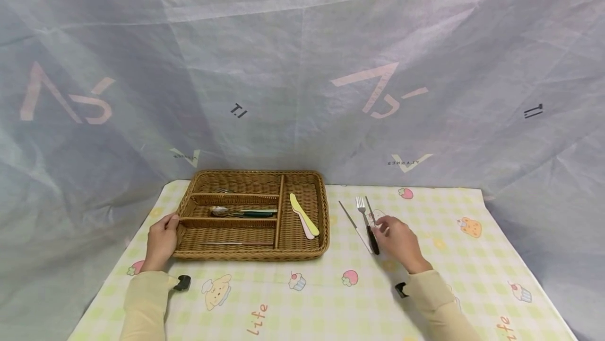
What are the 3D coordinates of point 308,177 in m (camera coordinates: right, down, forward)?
(0.021, 0.026, 0.720)

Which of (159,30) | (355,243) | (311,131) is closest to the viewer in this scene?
(159,30)

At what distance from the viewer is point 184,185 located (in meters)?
0.743

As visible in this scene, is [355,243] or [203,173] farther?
[203,173]

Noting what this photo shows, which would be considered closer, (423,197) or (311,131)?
(311,131)

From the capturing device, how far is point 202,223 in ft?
1.975

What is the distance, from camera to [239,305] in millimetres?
489

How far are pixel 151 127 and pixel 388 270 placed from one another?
700 mm

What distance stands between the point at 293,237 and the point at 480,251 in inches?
19.11

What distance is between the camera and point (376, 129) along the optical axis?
20.89 inches

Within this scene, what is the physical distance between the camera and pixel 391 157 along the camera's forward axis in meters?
0.624

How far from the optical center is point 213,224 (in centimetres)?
61.1

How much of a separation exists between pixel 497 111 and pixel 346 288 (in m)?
0.540

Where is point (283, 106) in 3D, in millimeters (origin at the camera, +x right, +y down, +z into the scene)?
(-38, -148, 465)

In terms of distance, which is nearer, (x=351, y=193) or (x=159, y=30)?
(x=159, y=30)

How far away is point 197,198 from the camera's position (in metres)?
0.658

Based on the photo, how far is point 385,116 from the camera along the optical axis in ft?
1.603

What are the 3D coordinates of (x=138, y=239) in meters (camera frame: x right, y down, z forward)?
(-0.436, 0.204, 0.599)

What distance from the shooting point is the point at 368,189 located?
2.379ft

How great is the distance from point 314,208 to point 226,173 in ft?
1.007

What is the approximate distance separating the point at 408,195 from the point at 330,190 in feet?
0.802

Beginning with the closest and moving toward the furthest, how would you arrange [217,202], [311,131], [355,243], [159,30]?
[159,30] < [311,131] < [355,243] < [217,202]

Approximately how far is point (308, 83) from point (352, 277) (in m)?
0.486
